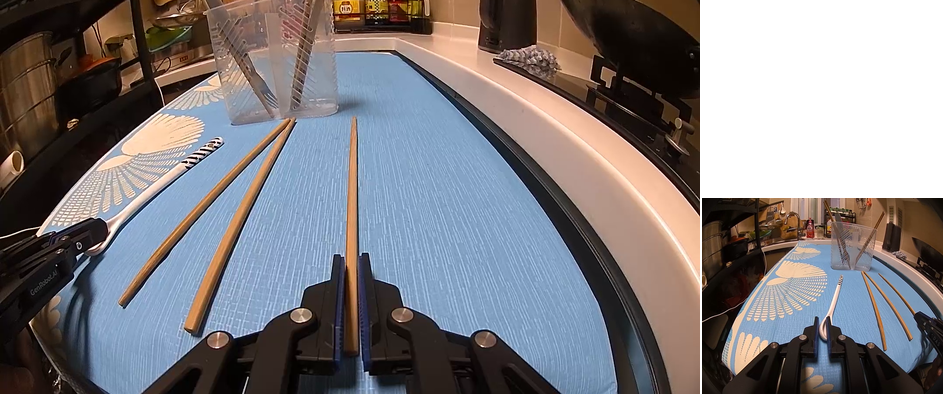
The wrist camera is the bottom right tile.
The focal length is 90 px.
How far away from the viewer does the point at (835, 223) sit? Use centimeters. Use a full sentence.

In this image, the depth of the point at (835, 223) is roughly 20.0 centimeters.

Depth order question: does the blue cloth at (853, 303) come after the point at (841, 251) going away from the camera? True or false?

False

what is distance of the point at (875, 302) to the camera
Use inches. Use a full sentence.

Along the camera's viewing axis, the point at (875, 302) is 6.5 inches out.

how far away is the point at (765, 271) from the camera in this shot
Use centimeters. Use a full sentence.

Measured from the camera, the point at (765, 271) is 71.2 centimeters away.

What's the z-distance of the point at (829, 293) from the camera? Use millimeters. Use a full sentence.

The range from the camera to the point at (829, 293) is 190 millimeters.

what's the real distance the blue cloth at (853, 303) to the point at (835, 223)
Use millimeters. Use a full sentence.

The point at (835, 223) lies at a distance from the blue cloth at (853, 303) of about 218 millimeters.

